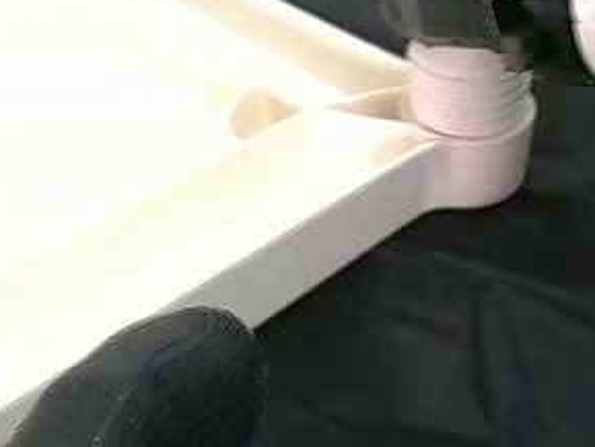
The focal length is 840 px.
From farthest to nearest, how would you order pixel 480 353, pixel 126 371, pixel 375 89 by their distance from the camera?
1. pixel 375 89
2. pixel 480 353
3. pixel 126 371

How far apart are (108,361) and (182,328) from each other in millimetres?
10

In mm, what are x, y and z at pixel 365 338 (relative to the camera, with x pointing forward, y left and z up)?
(243, -20, -34)

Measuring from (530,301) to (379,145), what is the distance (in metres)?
0.076

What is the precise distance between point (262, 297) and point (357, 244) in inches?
1.51

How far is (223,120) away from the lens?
33.9 cm

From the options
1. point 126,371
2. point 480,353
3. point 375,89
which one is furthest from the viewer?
point 375,89

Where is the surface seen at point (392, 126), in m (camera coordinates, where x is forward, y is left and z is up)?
(0.282, -0.032, 0.032)

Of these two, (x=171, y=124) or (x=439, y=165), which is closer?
(x=439, y=165)

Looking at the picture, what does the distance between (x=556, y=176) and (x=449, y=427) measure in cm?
11.7

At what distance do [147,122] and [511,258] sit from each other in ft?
0.522

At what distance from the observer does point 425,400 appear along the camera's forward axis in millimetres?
223

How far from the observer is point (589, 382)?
218mm

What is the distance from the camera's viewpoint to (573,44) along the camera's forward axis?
0.723ft

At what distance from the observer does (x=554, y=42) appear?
22.6cm

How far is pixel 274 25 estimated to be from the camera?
343 millimetres

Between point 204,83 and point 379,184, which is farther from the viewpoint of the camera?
point 204,83

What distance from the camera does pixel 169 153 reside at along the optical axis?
1.066 ft

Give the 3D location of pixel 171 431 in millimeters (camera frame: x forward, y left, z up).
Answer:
(77, 11, -19)

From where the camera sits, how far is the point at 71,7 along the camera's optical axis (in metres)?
0.419

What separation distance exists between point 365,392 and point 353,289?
4.0cm

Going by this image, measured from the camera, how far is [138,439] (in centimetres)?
7.2

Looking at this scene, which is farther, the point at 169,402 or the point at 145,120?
the point at 145,120
